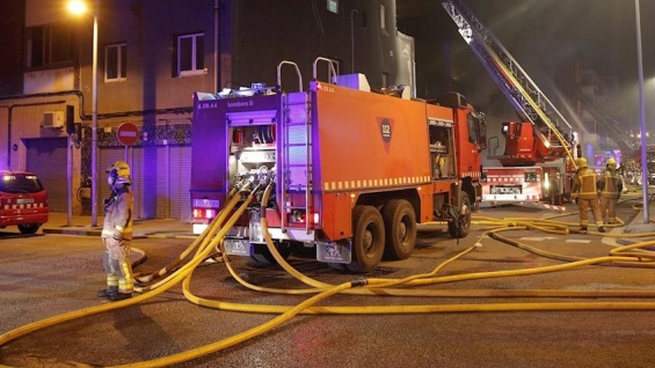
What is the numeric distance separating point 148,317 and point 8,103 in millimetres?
19271

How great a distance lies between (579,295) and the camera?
699cm

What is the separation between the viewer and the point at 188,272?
756 cm

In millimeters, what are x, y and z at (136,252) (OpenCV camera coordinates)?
(-3728, 1344, 11656)

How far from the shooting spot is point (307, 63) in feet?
69.0

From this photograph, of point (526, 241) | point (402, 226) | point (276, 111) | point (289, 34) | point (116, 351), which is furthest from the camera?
point (289, 34)

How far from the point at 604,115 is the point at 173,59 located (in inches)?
2757

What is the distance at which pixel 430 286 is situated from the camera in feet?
25.3

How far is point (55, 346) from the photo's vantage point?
18.1 feet

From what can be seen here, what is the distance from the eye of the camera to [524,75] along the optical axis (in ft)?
78.6

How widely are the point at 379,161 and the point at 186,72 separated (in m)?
11.5

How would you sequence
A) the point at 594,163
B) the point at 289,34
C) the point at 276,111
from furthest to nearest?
the point at 594,163
the point at 289,34
the point at 276,111

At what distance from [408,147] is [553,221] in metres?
7.52

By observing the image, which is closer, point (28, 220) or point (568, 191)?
point (28, 220)

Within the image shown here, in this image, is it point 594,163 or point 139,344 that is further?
point 594,163

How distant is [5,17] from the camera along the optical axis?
2273cm

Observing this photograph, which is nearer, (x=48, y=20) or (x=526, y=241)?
(x=526, y=241)

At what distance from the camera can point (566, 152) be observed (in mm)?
21804

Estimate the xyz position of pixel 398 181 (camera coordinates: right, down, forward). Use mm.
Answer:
(1191, -50, 9823)

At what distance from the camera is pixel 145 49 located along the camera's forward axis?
63.9 ft

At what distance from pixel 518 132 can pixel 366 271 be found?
1464 cm

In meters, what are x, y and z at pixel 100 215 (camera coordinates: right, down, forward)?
(-7.90, 1.10, 20.81)

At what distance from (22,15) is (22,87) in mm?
2702
